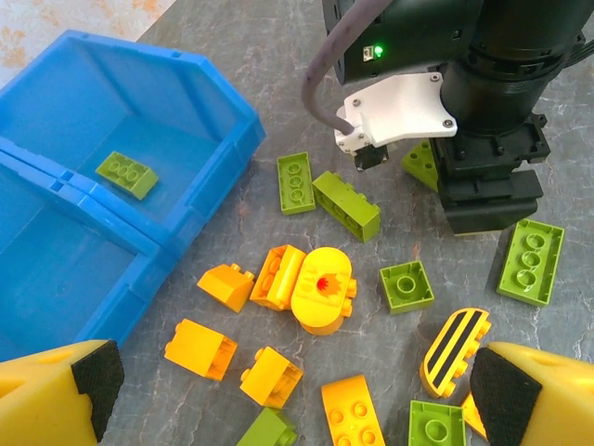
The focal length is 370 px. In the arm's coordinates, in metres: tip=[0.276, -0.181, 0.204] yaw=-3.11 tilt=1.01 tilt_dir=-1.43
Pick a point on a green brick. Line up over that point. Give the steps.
Green brick: at (526, 281)
Going straight down, the gripper lands at: (349, 410)
Gap right in the image ≈ 0.137 m
Gap up in the image ≈ 0.083 m
Image right, in the arm's axes = (cos(yaw), sin(yaw)) = (cos(-3.11), sin(-3.11)) = (-1.000, -0.032)
Image up, in the arm's axes = (-sin(yaw), cos(yaw)) = (0.032, -1.000)
Move = gap right * image right + gap up * image up = 0.137 * (-1.000, -0.032) + 0.083 * (0.032, -1.000) = (-0.134, -0.087) m
New position = tip + move = (0.276, -0.181) + (-0.134, -0.087) = (0.142, -0.268) m
Length of the move = sqrt((-0.134)^2 + (-0.087)^2) = 0.160 m
Already lined up (within 0.02 m)? 0.160 >= 0.02, so no
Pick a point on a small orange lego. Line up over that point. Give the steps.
Small orange lego: at (271, 381)
Going straight down, the gripper lands at: (349, 410)
Gap right in the image ≈ -0.047 m
Gap up in the image ≈ 0.016 m
Image right, in the arm's axes = (cos(yaw), sin(yaw)) = (cos(-3.11), sin(-3.11)) = (-1.000, -0.032)
Image up, in the arm's axes = (-sin(yaw), cos(yaw)) = (0.032, -1.000)
Move = gap right * image right + gap up * image up = -0.047 * (-1.000, -0.032) + 0.016 * (0.032, -1.000) = (0.048, -0.014) m
New position = tip + move = (0.276, -0.181) + (0.048, -0.014) = (0.324, -0.195) m
Length of the move = sqrt(0.048^2 + (-0.014)^2) = 0.050 m
Already lined up (within 0.02 m)? 0.050 >= 0.02, so no
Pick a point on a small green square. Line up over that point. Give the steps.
Small green square: at (406, 288)
Going straight down, the gripper lands at: (349, 410)
Gap right in the image ≈ 0.051 m
Gap up in the image ≈ 0.083 m
Image right, in the arm's axes = (cos(yaw), sin(yaw)) = (cos(-3.11), sin(-3.11)) = (-1.000, -0.032)
Image up, in the arm's axes = (-sin(yaw), cos(yaw)) = (0.032, -1.000)
Move = gap right * image right + gap up * image up = 0.051 * (-1.000, -0.032) + 0.083 * (0.032, -1.000) = (-0.048, -0.085) m
New position = tip + move = (0.276, -0.181) + (-0.048, -0.085) = (0.228, -0.266) m
Length of the move = sqrt((-0.048)^2 + (-0.085)^2) = 0.098 m
Already lined up (within 0.02 m)? 0.098 >= 0.02, so no
